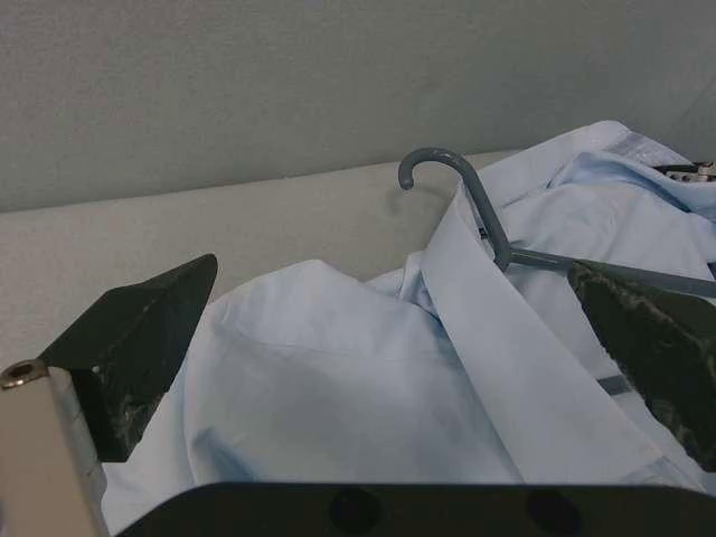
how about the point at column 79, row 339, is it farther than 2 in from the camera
Yes

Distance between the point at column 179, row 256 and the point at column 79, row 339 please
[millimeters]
238 mm

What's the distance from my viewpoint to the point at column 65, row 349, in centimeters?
7.7 cm

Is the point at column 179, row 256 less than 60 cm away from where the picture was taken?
Yes

